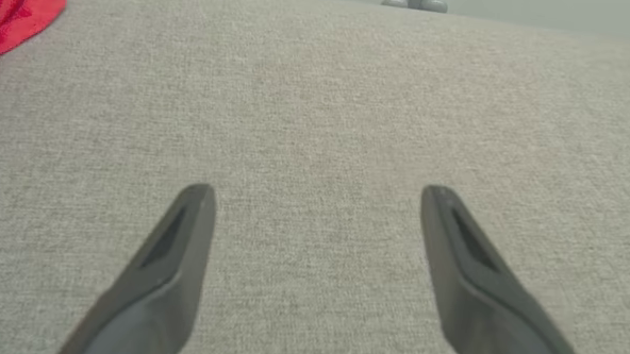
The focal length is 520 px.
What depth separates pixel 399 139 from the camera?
0.23m

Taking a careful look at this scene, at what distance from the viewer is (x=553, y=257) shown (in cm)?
20.0

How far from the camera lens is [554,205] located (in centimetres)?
22.1

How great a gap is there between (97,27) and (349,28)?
143 millimetres

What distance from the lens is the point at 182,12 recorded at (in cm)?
29.0

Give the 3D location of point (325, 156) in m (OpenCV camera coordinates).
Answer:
(0.004, -0.008, 0.215)

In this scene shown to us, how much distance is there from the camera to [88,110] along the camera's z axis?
0.21 metres

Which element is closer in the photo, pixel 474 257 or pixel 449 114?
pixel 474 257

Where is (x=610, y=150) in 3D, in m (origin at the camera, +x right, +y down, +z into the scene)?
(0.145, -0.013, 0.257)

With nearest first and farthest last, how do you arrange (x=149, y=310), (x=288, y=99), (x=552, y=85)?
(x=149, y=310) < (x=288, y=99) < (x=552, y=85)

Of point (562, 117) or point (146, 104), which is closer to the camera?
point (146, 104)

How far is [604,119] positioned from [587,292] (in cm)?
12.5

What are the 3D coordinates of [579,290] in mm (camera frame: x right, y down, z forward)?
(97, 42, 191)

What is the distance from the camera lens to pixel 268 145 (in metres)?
0.21

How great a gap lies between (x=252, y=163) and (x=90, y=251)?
6.9 centimetres

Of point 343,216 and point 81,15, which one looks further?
point 81,15

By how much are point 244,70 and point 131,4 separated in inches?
3.55

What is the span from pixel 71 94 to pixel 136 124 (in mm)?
34

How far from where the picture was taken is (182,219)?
0.315 feet

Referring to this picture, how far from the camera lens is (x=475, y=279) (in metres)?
0.09

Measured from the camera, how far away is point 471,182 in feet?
0.73

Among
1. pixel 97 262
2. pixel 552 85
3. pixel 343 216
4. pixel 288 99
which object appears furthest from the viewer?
pixel 552 85

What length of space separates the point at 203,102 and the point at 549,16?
25.87 inches
